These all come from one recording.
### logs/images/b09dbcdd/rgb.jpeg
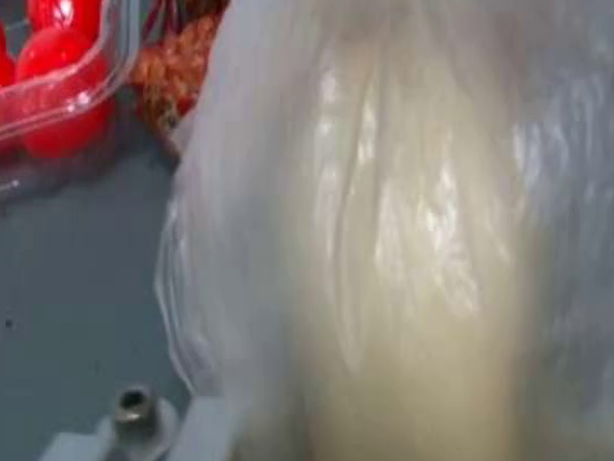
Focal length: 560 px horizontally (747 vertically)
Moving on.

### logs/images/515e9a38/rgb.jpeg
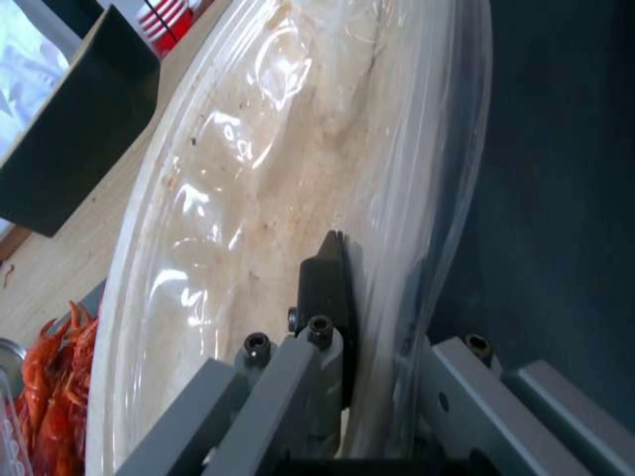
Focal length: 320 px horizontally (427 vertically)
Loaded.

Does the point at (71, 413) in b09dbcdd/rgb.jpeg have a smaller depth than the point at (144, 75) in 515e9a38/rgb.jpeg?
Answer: Yes.
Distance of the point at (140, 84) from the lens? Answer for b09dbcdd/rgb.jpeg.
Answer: 158 mm.
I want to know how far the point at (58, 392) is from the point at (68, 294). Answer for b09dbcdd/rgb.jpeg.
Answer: 24 mm.
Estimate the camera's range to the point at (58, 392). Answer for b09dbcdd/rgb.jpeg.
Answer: 132 mm.
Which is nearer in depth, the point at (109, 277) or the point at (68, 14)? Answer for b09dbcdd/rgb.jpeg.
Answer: The point at (109, 277).
